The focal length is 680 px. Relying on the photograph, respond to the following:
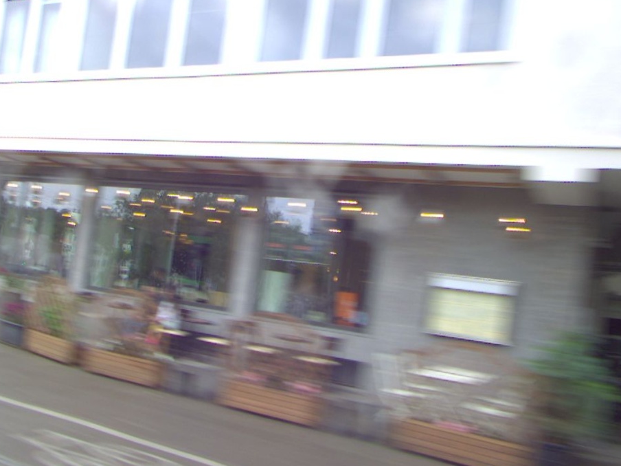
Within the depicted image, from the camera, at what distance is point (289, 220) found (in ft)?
38.8

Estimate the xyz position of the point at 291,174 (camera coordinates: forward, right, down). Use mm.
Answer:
(11442, -338, -930)

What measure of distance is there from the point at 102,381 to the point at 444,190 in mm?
5791

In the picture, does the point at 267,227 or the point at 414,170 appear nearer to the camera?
the point at 414,170

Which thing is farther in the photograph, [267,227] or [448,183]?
[267,227]

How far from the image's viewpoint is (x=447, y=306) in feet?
34.4

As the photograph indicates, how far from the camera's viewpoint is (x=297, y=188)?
11.8 meters

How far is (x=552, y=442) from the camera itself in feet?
22.9

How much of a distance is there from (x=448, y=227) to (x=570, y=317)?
214 centimetres

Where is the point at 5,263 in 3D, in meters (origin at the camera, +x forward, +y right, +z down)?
(14.82, -6.88, 0.65)

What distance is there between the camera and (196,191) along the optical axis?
12.6 m

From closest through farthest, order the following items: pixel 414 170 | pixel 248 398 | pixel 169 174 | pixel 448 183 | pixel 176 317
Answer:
pixel 248 398 < pixel 414 170 < pixel 448 183 < pixel 176 317 < pixel 169 174

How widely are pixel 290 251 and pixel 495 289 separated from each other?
11.4ft

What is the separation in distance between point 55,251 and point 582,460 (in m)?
17.0

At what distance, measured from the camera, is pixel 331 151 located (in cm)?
1021

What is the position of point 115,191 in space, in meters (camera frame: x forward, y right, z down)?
(14.02, -4.10, -0.83)

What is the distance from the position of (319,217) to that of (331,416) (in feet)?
12.6

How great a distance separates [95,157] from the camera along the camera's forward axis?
1235 cm

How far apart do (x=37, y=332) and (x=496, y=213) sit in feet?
23.5

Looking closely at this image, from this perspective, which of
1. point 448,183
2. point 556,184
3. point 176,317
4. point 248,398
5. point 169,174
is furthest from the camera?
point 169,174

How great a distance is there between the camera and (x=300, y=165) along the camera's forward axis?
10592 mm

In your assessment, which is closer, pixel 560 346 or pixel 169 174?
pixel 560 346

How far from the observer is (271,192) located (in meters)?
12.0
